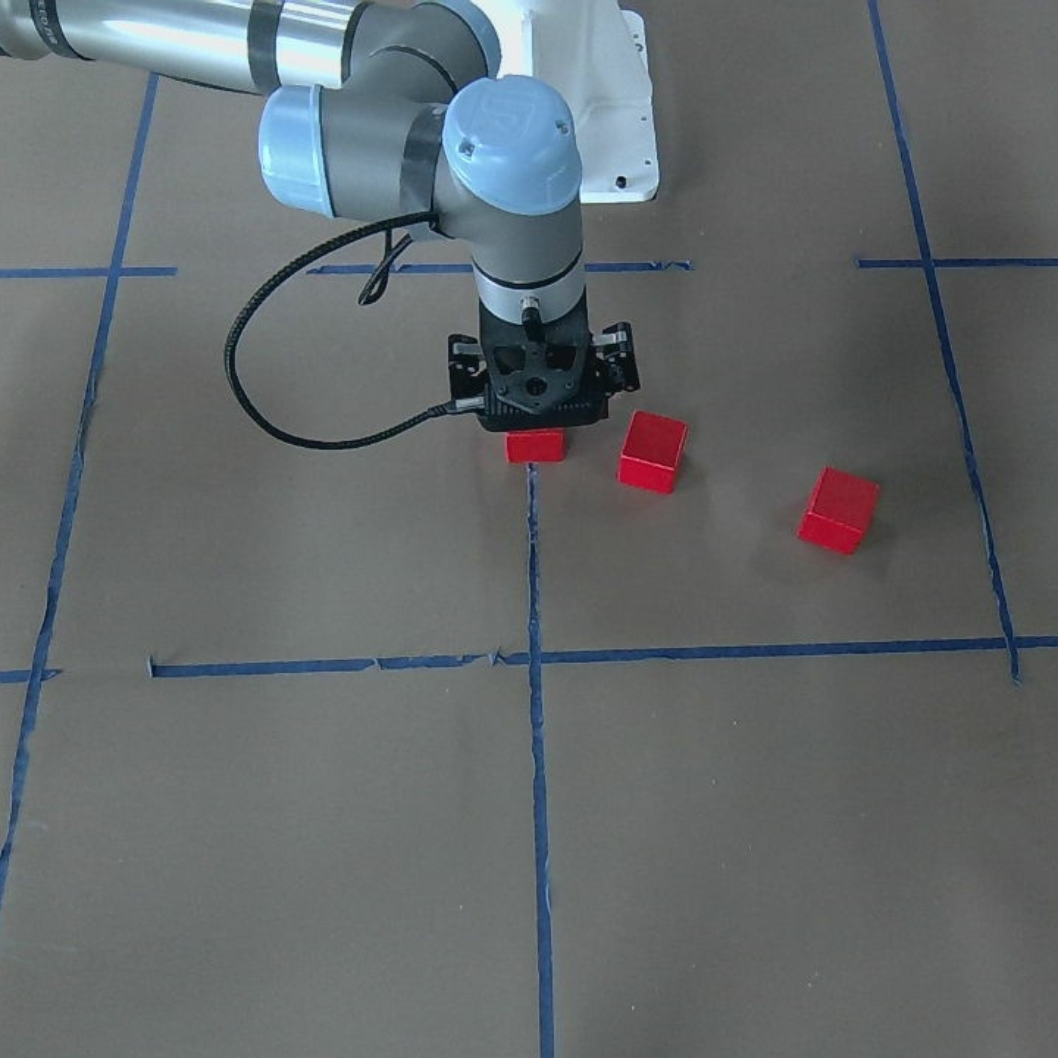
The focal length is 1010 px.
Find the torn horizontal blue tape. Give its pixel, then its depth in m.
(263, 667), 0.821 m
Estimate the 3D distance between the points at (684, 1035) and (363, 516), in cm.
48.4
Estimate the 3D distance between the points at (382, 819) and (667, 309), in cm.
53.5
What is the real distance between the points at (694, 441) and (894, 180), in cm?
39.3
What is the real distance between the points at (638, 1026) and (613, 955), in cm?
5.0
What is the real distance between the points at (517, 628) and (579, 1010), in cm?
29.3
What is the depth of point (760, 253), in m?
1.014
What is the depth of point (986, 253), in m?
1.024
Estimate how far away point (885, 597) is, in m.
0.873
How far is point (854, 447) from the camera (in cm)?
92.7
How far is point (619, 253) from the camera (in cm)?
100.9
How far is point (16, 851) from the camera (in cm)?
75.7
